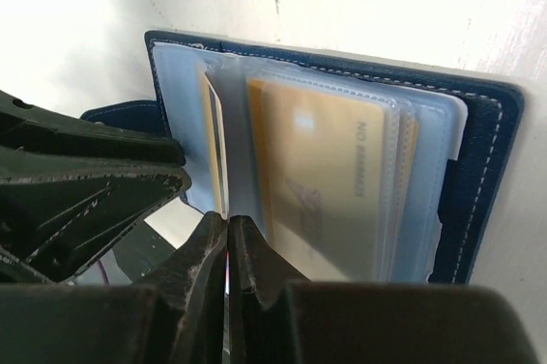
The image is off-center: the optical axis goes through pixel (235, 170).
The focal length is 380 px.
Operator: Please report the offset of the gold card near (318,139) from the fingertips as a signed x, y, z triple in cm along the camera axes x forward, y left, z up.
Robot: [-2.3, -3.0, 2.9]
